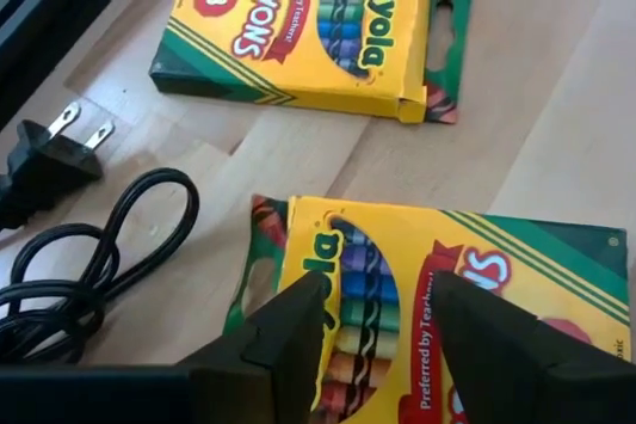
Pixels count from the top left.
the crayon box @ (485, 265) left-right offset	Right by 2.9 cm.
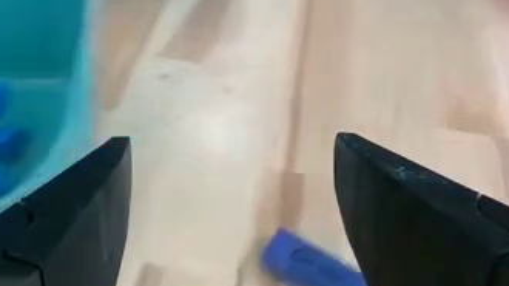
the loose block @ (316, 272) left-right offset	Right by 4.3 cm.
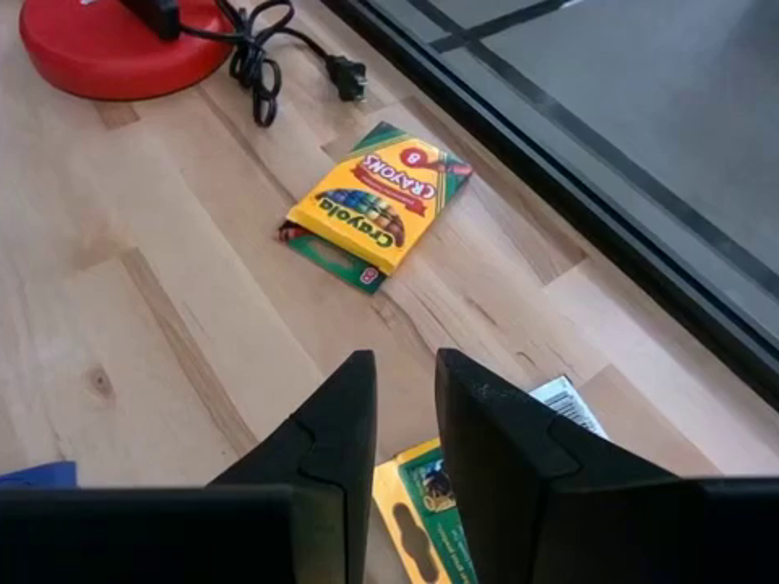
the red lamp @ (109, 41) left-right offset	Left by 18.4 cm.
